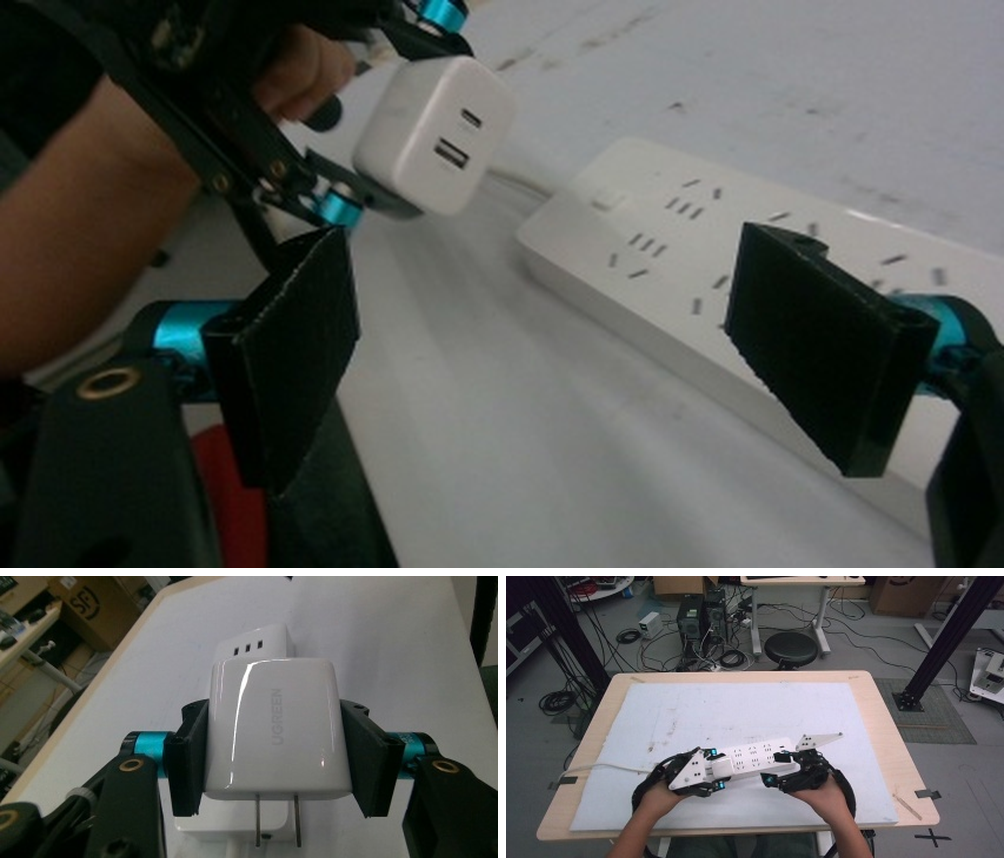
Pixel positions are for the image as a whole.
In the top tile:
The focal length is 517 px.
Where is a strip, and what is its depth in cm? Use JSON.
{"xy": [711, 273], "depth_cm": 20.3}
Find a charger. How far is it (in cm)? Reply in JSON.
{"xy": [432, 131], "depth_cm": 16.4}
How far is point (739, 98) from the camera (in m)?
0.307
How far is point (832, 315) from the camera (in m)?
0.083
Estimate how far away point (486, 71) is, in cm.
16.9
